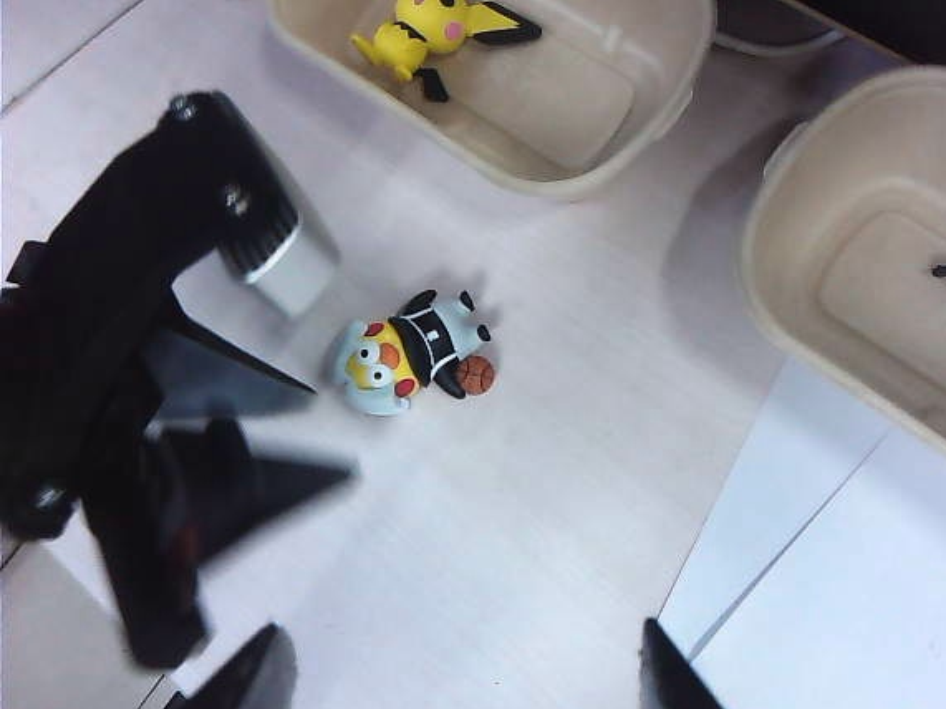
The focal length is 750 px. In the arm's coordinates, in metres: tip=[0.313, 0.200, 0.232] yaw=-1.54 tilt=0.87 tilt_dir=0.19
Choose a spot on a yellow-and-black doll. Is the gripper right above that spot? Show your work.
Yellow-and-black doll: at (428, 20)
Going straight down, the gripper lands at: (615, 599)
Gap right in the picture ≈ -0.078 m
Gap up in the picture ≈ 0.242 m
Picture right, in the arm's axes = (cos(yaw), sin(yaw)) = (cos(-1.54), sin(-1.54)) = (0.031, -1.000)
Picture up, in the arm's axes = (-sin(yaw), cos(yaw)) = (1.000, 0.031)
Move = gap right × picture right + gap up × picture up = -0.078 × (0.031, -1.000) + 0.242 × (1.000, 0.031) = (0.240, 0.086) m
Goal = tip + move = (0.313, 0.200) + (0.240, 0.086) = (0.553, 0.286) m
Length of the move = √(0.240² + 0.086²) = 0.255 m
Lined up (within 0.02 m)? 0.255 ≥ 0.02, so no
